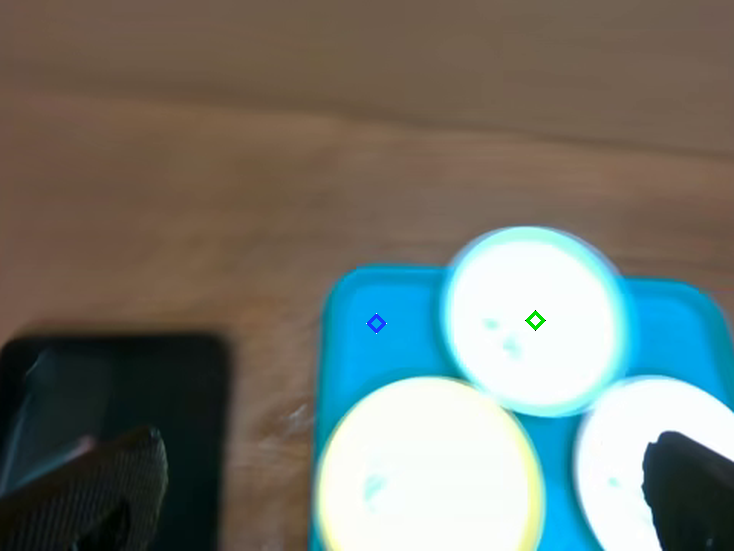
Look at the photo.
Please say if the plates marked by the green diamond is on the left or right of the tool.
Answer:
Right.
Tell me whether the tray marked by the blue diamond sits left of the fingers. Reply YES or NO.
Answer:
YES.
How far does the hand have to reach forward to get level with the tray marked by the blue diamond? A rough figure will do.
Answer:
14in.
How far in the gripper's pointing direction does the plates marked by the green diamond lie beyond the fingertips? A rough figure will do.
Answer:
14in.
